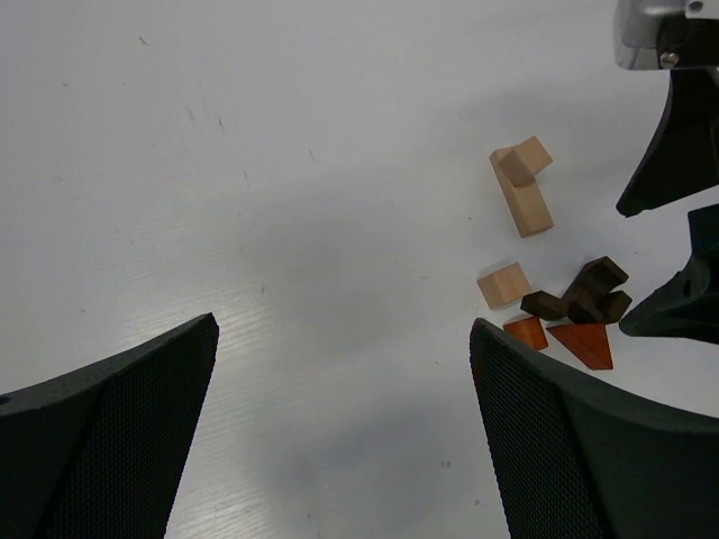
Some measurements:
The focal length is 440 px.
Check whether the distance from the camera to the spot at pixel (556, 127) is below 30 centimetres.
No
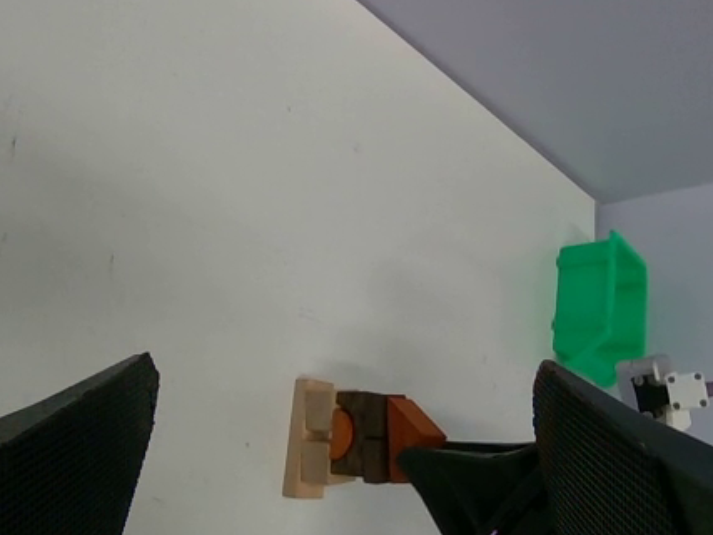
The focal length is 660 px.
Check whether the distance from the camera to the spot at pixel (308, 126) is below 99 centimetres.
Yes
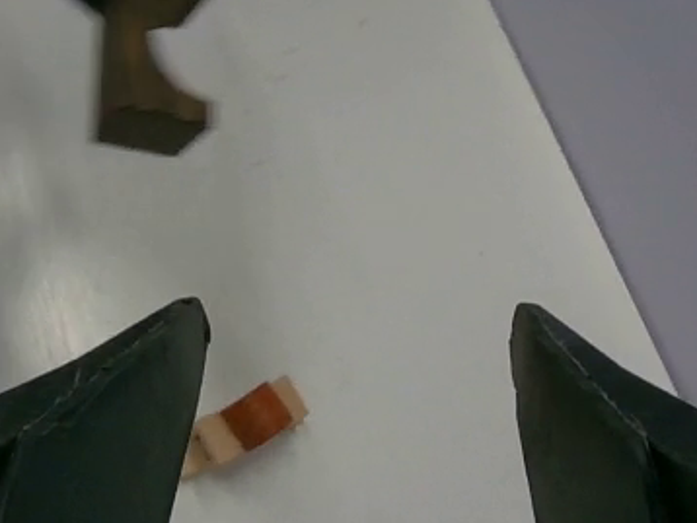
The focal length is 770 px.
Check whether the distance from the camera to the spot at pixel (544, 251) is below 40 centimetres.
No
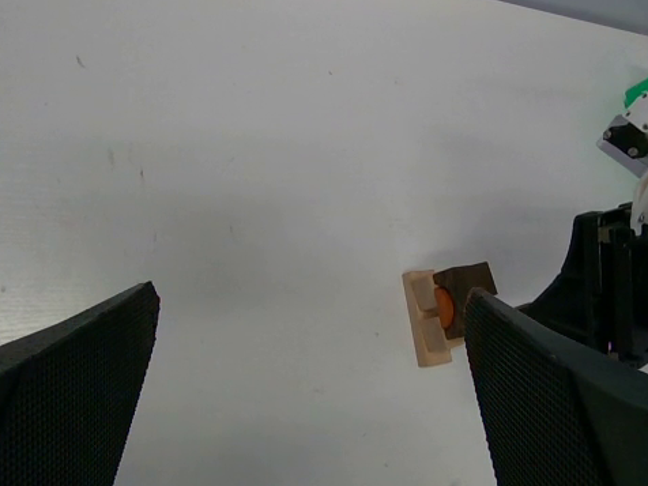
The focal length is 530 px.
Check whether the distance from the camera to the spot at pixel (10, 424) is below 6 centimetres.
No
